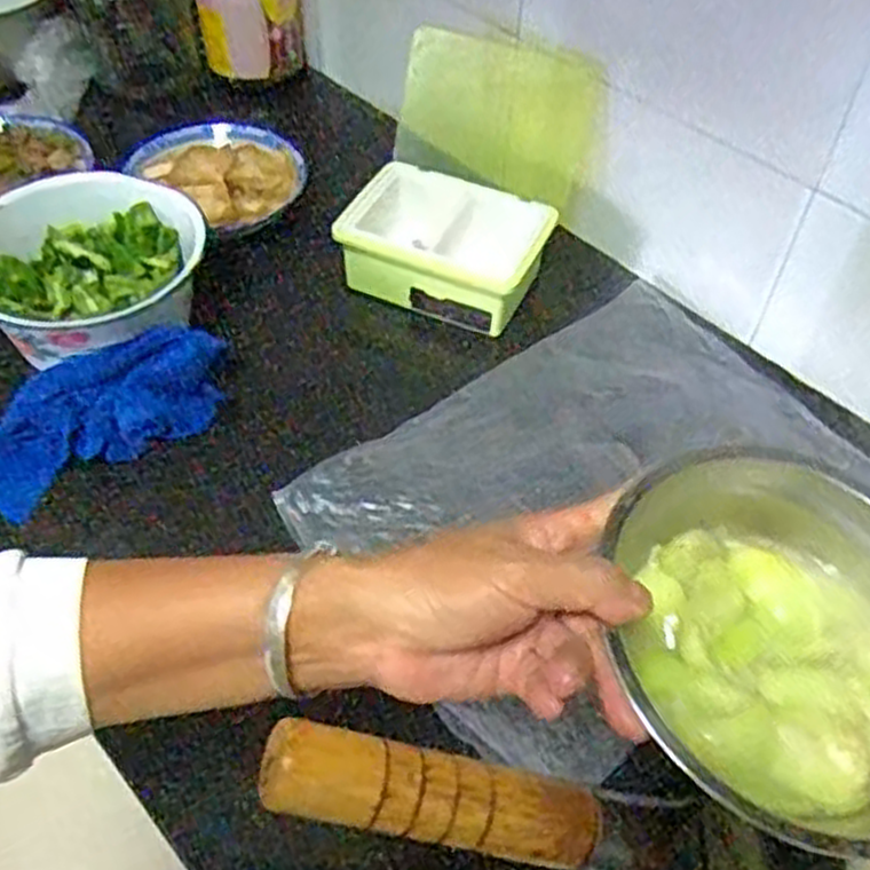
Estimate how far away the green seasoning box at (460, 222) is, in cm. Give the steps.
Opposite edges: (537, 44), (423, 315)
Actual size ≈ 25.6 cm
Apparent size = √((537 - 423)² + (315 - 44)²) = 294 px
Focal length ≈ 900 px
Depth = focal length · actual size / apparent size = 900 · 25.6 / 294 = 78.4 cm
